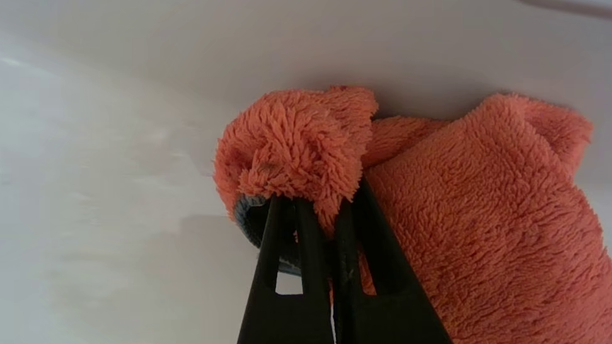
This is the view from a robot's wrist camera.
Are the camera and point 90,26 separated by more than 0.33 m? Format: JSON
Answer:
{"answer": false}
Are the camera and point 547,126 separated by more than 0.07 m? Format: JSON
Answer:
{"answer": true}
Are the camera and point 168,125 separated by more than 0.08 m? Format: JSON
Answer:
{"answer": true}
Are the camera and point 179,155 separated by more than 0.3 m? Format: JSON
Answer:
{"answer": false}
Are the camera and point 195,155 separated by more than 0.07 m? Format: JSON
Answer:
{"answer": true}
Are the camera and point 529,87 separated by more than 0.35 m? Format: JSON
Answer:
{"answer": false}
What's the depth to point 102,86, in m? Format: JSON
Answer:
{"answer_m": 0.167}
